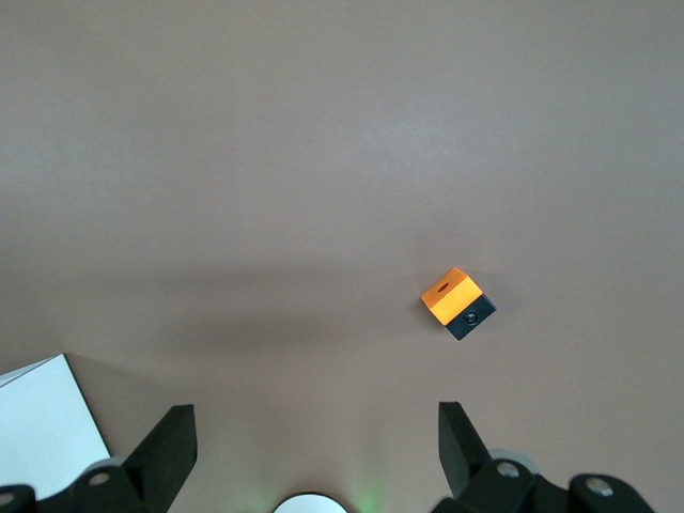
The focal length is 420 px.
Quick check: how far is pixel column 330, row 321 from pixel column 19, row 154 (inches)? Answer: 21.2 in
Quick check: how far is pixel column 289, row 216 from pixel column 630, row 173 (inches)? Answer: 20.6 in
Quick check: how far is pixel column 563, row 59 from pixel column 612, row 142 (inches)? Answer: 5.7 in
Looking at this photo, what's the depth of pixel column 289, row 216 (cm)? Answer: 63.6 cm
